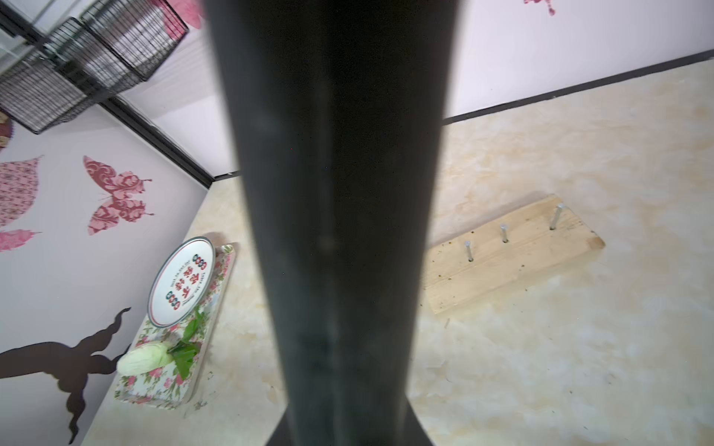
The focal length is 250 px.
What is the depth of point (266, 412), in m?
0.383
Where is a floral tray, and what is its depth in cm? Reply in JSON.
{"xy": [157, 387], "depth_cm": 48.1}
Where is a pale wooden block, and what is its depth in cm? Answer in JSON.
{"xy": [457, 281], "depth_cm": 32.8}
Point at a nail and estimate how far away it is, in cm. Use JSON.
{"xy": [561, 206], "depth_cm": 31.6}
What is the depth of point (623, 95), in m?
0.398
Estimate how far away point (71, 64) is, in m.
0.536
